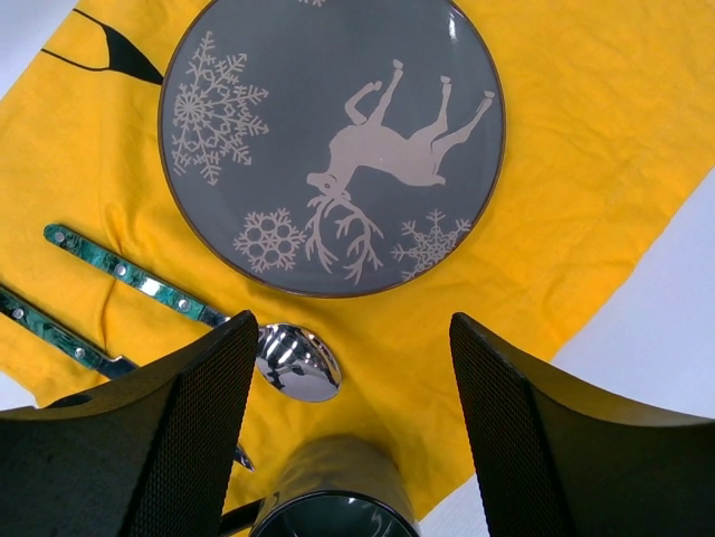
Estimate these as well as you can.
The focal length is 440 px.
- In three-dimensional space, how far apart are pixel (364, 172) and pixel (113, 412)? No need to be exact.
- 9 in.
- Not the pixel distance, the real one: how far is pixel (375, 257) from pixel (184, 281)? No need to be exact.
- 5 in.
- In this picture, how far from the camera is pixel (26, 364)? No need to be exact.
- 11 in.
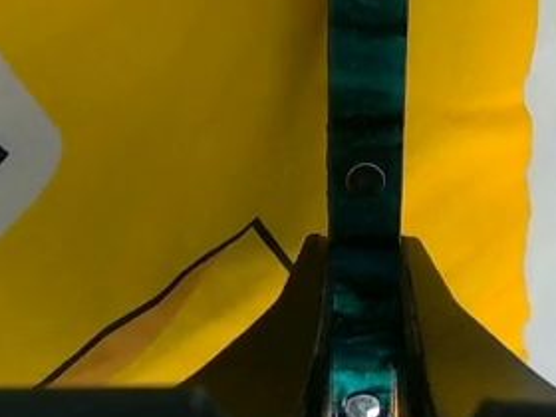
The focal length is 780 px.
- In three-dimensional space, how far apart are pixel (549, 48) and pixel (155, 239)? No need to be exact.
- 4 in.
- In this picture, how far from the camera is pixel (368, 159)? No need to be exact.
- 5 in.
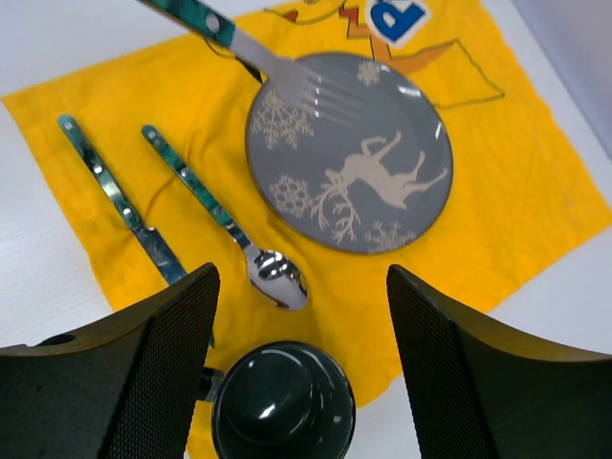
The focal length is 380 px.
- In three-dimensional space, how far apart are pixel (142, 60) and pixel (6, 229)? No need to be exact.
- 7 in.
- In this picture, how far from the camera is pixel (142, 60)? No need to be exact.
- 14 in.
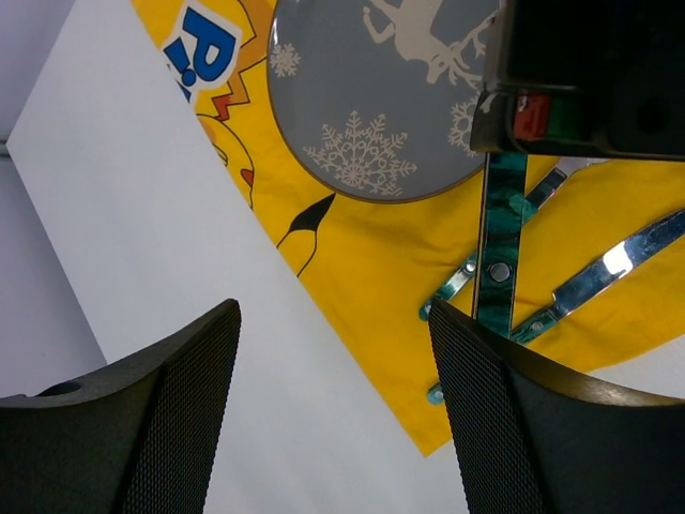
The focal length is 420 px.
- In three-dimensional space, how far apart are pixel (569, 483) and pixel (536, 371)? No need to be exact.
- 1 in.
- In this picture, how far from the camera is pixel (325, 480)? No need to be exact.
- 16 in.
